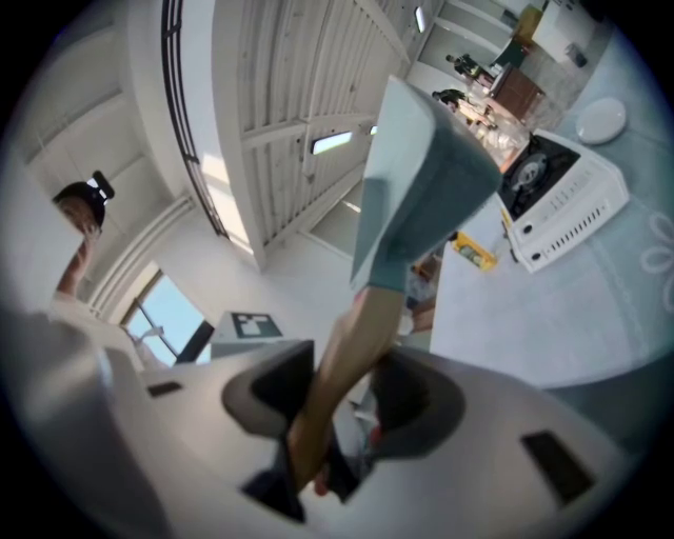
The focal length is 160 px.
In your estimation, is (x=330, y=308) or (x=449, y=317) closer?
(x=449, y=317)

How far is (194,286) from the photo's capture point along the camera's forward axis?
2.220 metres

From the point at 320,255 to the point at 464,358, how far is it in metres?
2.959

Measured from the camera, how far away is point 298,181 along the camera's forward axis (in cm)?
263.5

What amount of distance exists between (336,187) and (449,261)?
4.343m

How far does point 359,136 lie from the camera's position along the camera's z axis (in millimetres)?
3754

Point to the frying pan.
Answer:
(421, 179)

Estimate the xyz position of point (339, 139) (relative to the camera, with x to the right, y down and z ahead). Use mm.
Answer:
(-22, -2048, 2211)

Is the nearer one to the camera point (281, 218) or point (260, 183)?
point (260, 183)

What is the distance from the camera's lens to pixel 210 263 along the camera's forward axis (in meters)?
2.488

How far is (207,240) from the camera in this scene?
268.2 cm

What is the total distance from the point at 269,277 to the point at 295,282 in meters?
0.485

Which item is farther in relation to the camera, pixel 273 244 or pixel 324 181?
pixel 324 181

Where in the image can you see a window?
[174, 317]

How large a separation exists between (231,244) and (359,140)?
440.8 centimetres

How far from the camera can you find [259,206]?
83.59 inches

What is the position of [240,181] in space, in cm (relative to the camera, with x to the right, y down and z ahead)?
(-96.2, -79.2, 127.2)

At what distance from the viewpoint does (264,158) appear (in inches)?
64.63

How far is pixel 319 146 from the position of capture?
190.4 centimetres
